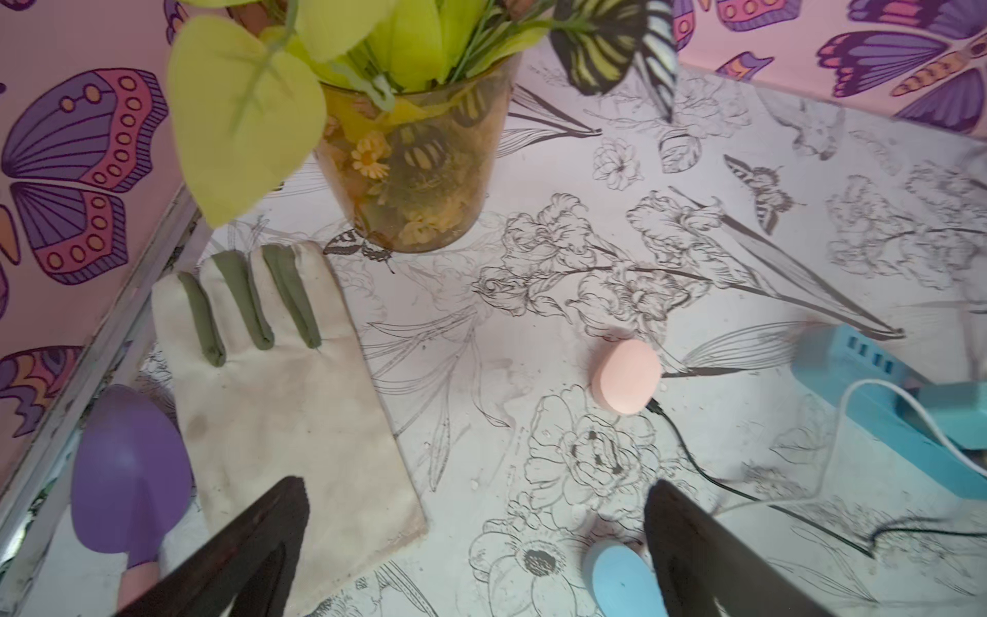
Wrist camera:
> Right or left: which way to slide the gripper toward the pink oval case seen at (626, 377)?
right
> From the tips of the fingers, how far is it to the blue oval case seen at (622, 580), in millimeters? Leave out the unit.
199
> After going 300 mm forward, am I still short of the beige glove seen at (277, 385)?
No
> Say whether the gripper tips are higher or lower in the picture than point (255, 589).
Higher
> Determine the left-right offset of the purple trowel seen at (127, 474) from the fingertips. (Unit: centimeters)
left by 23.4
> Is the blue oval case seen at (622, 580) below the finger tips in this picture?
Yes
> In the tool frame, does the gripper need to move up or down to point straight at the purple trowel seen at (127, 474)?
down
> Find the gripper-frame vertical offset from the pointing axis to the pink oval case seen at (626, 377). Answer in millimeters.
down by 82
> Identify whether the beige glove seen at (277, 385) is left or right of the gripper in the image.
left
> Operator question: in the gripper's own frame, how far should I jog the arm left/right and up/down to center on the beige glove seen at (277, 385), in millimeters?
left by 150 / down by 81
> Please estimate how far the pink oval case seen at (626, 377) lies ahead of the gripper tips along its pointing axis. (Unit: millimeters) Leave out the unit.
153
